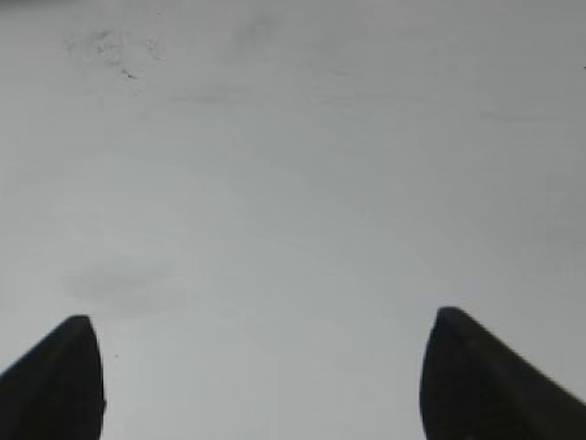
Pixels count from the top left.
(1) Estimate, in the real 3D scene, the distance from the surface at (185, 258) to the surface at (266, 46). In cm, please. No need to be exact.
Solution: 18
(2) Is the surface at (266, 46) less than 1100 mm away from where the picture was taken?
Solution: yep
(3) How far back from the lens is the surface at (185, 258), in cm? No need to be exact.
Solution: 35
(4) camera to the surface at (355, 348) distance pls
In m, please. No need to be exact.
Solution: 0.33
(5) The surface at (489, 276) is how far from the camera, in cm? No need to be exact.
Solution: 36
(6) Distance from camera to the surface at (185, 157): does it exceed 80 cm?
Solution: nope
